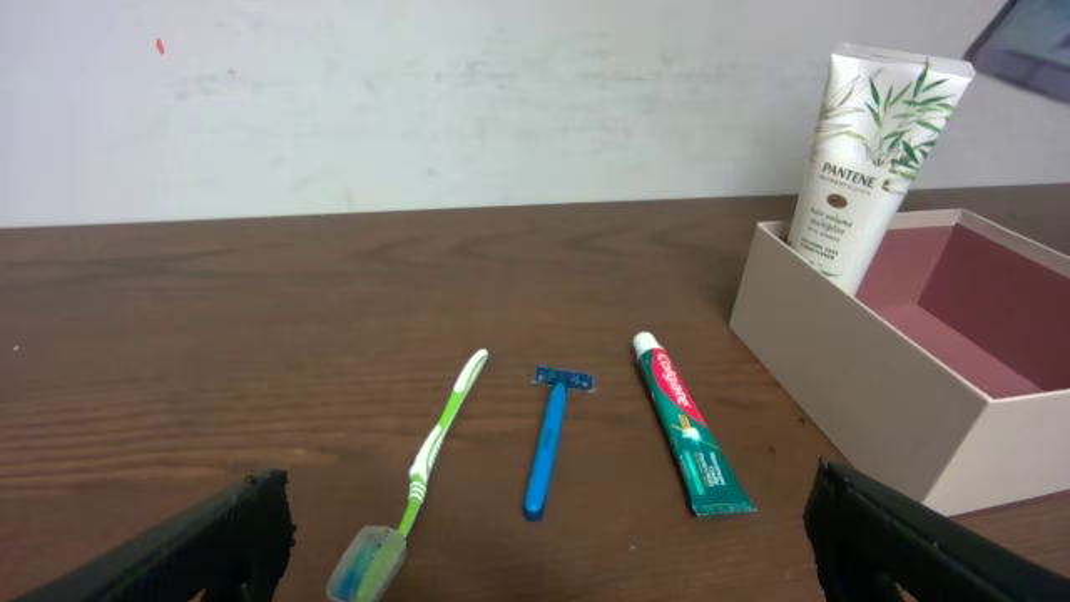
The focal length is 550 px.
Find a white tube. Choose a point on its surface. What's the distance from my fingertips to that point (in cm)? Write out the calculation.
Where the fingertips would meet: pixel (534, 494), depth ≈ 9.5 cm
White tube: pixel (893, 91), depth ≈ 29.3 cm
Ahead = object depth - fingertip depth = 29.3 - 9.5 = 19.8 cm
Right of the fingertips ≈ 19.3 cm
Down from the fingertips ≈ -14.9 cm
Distance = sqrt(ahead^2 + right^2 + down^2) = sqrt(19.8^2 + 19.3^2 + (-14.9)^2) = 31.4 cm
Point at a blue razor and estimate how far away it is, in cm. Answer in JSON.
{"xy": [552, 377], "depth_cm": 36.6}
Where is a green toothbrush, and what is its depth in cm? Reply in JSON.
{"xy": [373, 557], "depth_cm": 24.7}
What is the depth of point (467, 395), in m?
0.359
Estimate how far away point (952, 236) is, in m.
0.434
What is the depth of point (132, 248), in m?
0.512
